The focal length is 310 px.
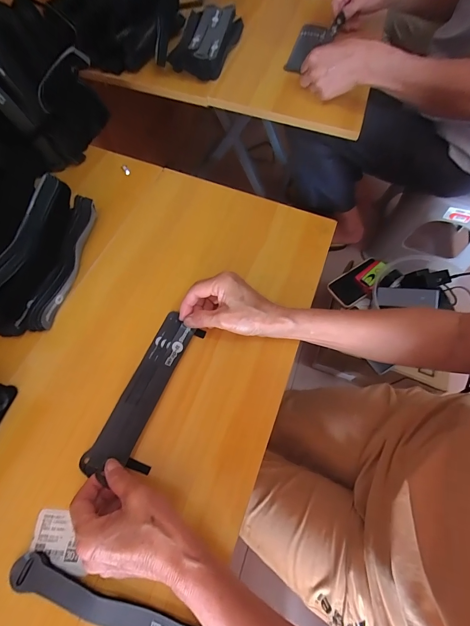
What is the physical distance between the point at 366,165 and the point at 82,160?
0.632 meters

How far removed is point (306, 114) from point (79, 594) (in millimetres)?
781

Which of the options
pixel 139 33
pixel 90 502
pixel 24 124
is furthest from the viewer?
pixel 139 33

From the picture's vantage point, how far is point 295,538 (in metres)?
0.401

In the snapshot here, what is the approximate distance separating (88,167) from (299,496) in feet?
1.978

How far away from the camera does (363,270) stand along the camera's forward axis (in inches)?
31.05

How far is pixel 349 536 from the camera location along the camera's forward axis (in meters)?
0.390

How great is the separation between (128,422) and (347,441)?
1.054 ft

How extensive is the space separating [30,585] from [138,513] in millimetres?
124

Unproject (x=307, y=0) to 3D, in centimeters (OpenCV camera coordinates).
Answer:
(19.0, -82.8, 82.7)

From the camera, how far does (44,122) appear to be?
43.2cm

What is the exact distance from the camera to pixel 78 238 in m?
0.420

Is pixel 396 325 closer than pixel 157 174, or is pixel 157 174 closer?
pixel 396 325

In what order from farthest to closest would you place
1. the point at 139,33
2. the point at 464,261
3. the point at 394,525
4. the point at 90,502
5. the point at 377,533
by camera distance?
the point at 464,261
the point at 139,33
the point at 377,533
the point at 394,525
the point at 90,502

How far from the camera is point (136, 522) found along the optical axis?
24.8cm

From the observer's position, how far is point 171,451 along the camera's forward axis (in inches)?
13.14

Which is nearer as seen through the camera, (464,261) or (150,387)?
(150,387)

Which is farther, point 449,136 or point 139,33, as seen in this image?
point 449,136

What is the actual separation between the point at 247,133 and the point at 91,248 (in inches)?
33.45

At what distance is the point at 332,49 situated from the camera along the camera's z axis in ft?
1.753

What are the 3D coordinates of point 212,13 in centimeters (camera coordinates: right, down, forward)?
(-4.7, -61.0, 63.1)

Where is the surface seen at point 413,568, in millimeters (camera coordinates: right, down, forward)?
(172, 247, 306)

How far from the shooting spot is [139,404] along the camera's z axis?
356 mm
